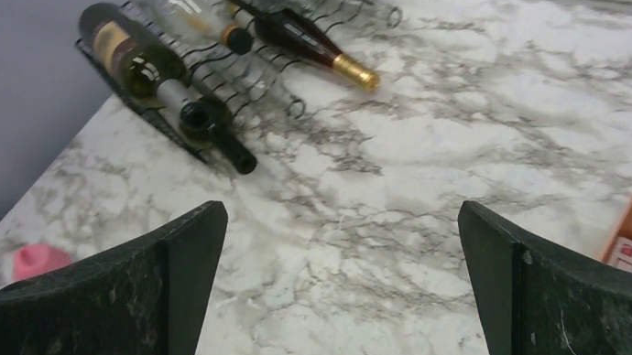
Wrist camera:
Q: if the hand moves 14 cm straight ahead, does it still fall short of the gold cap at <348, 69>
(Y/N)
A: Y
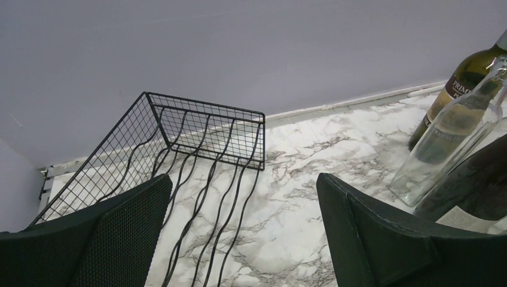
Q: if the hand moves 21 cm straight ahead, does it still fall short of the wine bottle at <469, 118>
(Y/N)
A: N
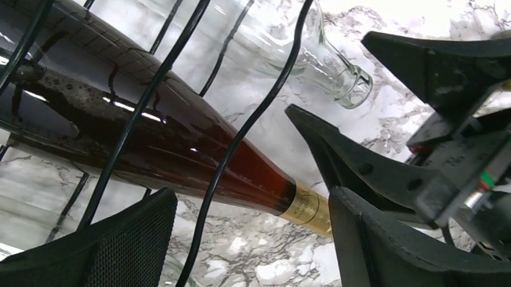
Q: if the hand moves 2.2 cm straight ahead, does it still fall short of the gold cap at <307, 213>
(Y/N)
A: Y
